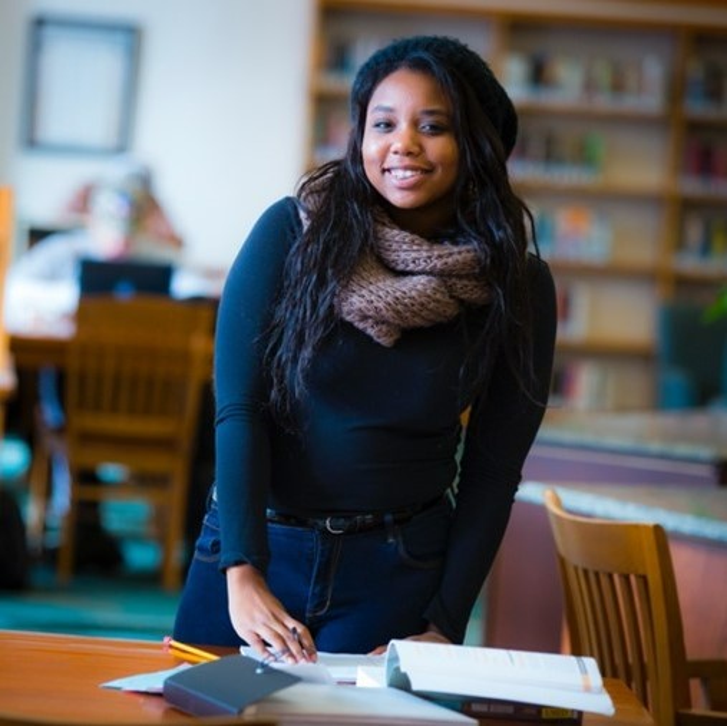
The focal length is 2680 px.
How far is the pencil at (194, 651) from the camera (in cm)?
367.5
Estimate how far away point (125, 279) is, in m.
10.313
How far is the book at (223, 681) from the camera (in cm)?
334.4
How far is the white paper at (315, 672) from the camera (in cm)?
361.4
